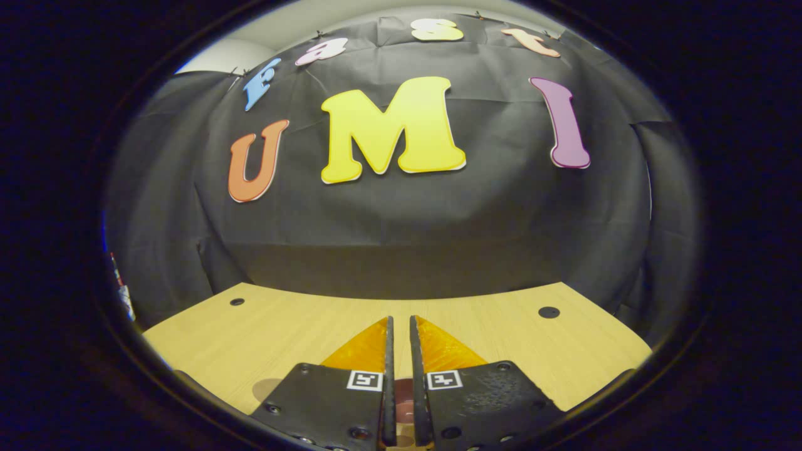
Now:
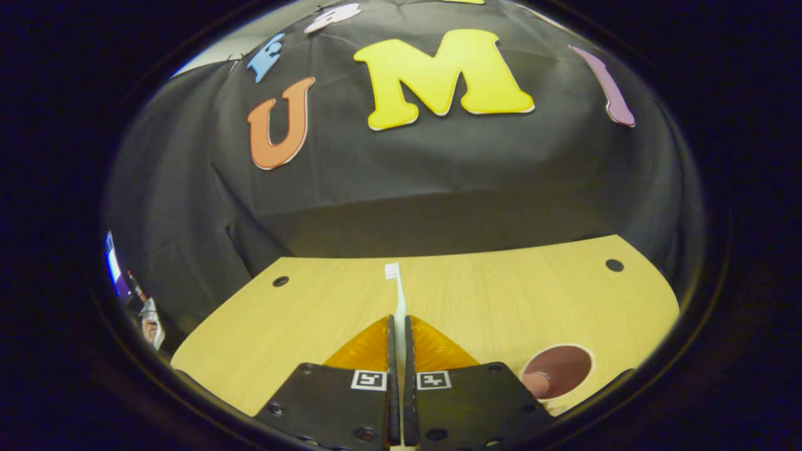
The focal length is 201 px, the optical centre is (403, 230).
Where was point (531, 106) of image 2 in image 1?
[463, 163]
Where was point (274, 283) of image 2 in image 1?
[231, 302]
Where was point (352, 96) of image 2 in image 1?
[314, 146]
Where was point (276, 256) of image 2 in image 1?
[237, 280]
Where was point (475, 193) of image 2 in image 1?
[402, 246]
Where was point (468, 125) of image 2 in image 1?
[402, 183]
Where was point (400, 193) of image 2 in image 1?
[338, 242]
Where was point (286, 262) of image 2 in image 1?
[244, 287]
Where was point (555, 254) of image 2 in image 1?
[486, 303]
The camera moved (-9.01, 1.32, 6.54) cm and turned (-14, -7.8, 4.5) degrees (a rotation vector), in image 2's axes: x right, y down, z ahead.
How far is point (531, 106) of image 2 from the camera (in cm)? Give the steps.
Same point in image 1: (463, 163)
Lens distortion: too large to triangulate
Depth ~ 26.6 cm
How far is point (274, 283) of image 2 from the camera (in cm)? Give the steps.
Same point in image 1: (231, 302)
Lens distortion: too large to triangulate
Depth ~ 48.6 cm
